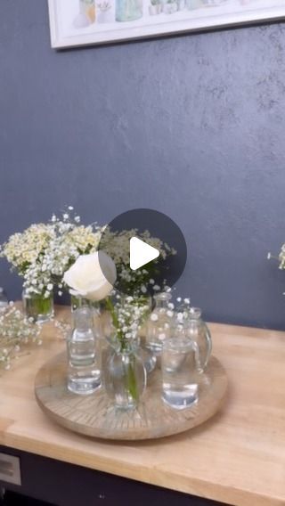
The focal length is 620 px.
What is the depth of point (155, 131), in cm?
147.1
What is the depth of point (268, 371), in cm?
121.9
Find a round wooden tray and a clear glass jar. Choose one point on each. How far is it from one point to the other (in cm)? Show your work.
Round wooden tray: pixel (118, 420), depth ≈ 100.9 cm
Clear glass jar: pixel (83, 355), depth ≈ 111.3 cm
Gap across the image ≈ 11.2 cm
Depth gap = 111.3 − 100.9 = 10.4 cm
Straight-line distance = √(gap across the image² + depth gap²) = √(11.2² + 10.4²) = 15.3 cm
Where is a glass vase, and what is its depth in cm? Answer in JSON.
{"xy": [125, 378], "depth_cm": 104.1}
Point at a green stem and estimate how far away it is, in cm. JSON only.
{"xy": [124, 346], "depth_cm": 104.4}
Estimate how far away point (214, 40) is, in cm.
138.0
